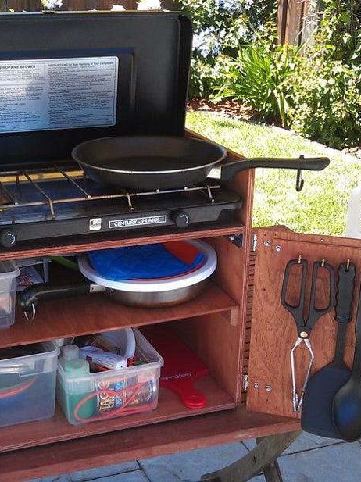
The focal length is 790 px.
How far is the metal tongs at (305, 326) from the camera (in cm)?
186.3
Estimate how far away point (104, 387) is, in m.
1.937
